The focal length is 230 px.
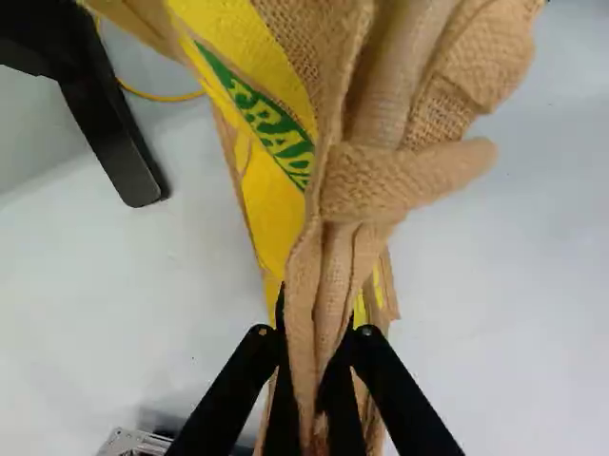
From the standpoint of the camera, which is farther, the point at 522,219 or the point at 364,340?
the point at 522,219

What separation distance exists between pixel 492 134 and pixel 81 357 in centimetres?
92.0

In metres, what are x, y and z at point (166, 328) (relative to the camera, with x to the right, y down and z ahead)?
(-0.297, 0.186, 0.453)

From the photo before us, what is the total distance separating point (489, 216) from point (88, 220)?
2.424 ft

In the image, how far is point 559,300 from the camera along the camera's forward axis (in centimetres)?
47.4

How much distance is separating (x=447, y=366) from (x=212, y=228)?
0.58 m

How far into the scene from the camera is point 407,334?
47.7 cm

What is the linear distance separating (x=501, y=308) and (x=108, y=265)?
0.79 meters

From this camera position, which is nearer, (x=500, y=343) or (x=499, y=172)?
(x=499, y=172)

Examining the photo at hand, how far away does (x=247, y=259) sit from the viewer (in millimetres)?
428

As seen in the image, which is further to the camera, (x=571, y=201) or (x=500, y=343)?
(x=500, y=343)

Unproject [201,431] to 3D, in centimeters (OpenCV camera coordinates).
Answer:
(-4.1, 7.1, 8.0)

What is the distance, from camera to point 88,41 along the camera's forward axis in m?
0.31

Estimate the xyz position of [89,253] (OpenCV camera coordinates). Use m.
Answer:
(-0.417, 0.032, 0.414)

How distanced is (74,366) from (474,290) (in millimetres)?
859

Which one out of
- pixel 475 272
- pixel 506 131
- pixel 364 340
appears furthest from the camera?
pixel 475 272

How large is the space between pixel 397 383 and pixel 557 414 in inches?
33.92

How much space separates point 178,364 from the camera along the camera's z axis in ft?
1.55

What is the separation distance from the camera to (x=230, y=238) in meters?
0.42

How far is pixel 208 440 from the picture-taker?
0.08 metres

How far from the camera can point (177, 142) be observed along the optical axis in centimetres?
37.8

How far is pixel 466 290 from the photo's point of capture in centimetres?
45.9

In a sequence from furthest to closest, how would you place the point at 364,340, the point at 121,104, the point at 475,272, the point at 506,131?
the point at 475,272, the point at 506,131, the point at 121,104, the point at 364,340
